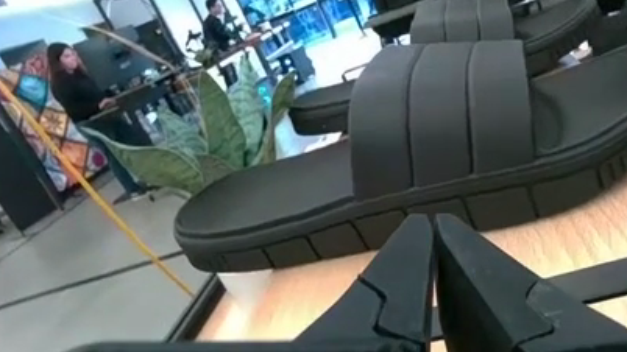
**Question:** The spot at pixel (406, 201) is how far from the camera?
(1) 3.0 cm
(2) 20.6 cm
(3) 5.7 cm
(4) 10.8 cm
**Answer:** (2)

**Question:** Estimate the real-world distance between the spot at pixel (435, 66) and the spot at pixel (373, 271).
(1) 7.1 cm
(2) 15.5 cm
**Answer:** (2)

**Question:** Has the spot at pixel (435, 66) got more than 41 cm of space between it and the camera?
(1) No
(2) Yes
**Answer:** (1)

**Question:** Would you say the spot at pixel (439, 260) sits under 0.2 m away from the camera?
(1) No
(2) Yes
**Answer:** (2)

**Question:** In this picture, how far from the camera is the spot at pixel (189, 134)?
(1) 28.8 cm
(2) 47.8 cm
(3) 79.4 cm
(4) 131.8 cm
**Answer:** (2)

